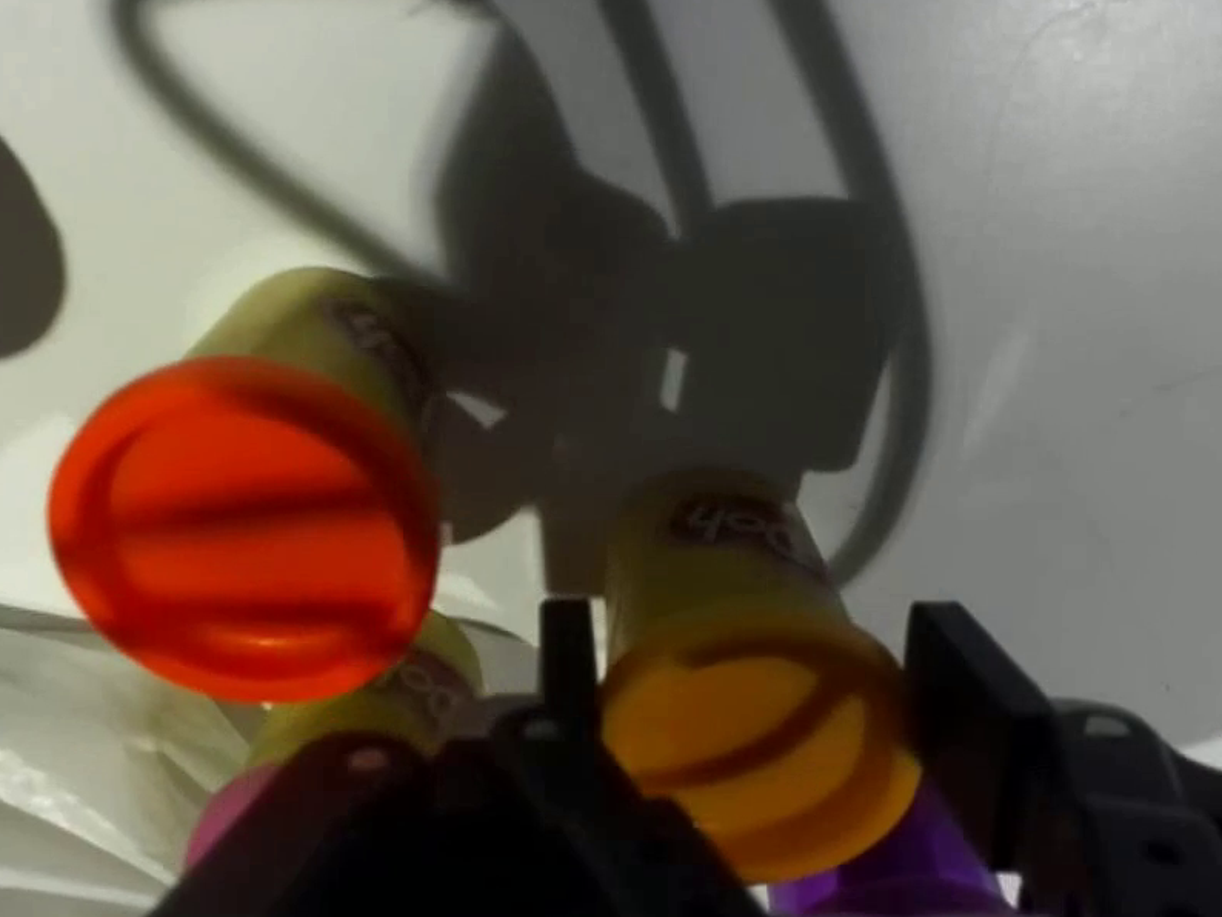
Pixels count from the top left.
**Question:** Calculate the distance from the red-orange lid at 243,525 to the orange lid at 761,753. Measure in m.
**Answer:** Somewhere around 0.080 meters.

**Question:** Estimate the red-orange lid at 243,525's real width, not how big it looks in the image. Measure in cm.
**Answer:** Something like 5.0 centimeters.

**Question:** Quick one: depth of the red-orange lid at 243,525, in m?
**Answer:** Roughly 0.150 meters.

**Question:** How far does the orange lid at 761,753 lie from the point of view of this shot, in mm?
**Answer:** Approximately 163 millimeters.

